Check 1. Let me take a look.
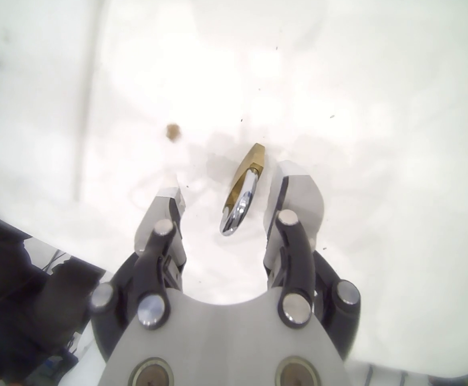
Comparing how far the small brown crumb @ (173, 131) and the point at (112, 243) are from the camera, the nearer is the small brown crumb @ (173, 131).
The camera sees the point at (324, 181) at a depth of 14.4cm.
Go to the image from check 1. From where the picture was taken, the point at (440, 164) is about 12.3cm away.
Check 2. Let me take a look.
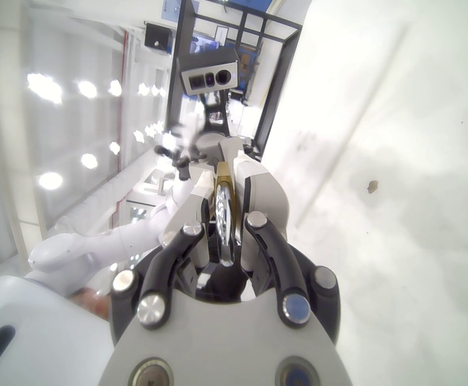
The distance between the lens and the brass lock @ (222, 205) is 11.0cm.
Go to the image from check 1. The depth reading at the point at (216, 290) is 25.0cm.
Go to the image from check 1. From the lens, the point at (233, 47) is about 10.5cm away.
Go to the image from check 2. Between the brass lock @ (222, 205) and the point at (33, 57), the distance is 462.8cm.
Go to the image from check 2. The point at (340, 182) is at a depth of 24.8cm.
